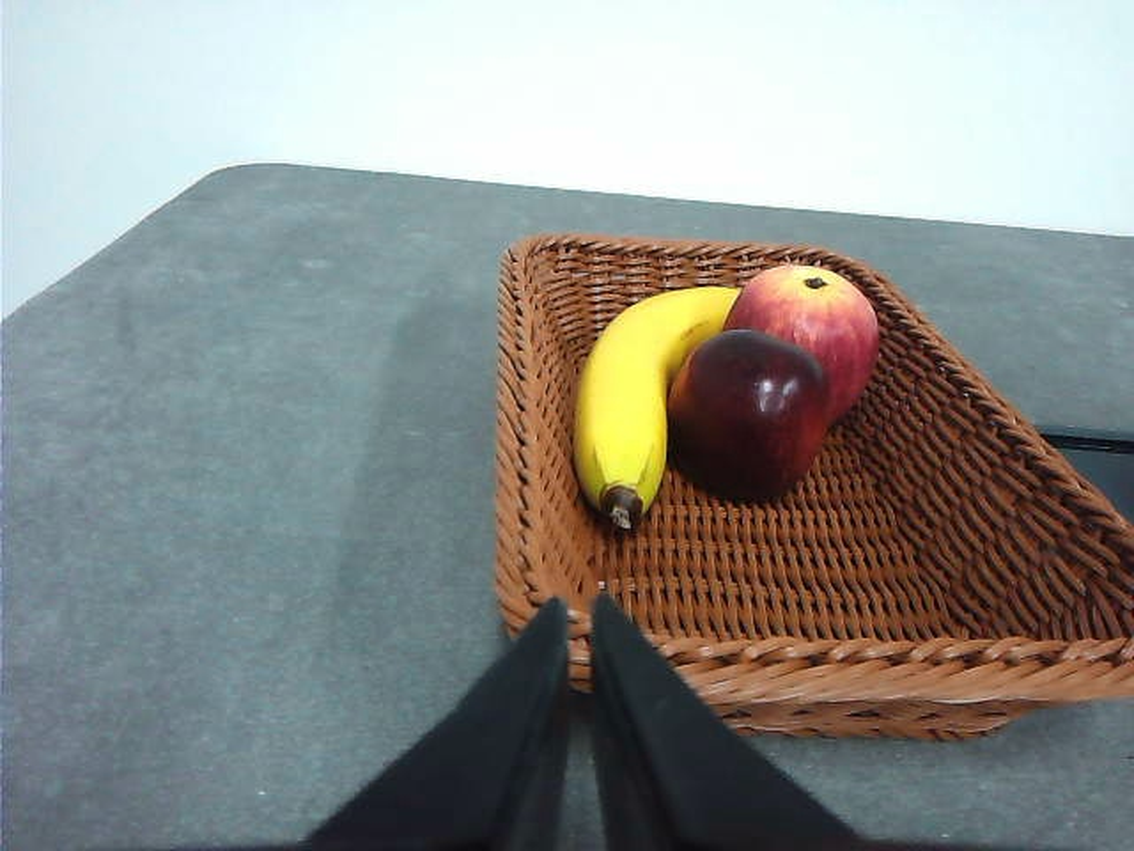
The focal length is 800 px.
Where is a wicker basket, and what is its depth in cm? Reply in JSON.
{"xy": [934, 589], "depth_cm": 30.0}
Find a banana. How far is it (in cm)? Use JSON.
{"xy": [635, 359], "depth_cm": 34.3}
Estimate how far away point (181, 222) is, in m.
0.586
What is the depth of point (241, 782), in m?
0.225
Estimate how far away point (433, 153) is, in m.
0.709
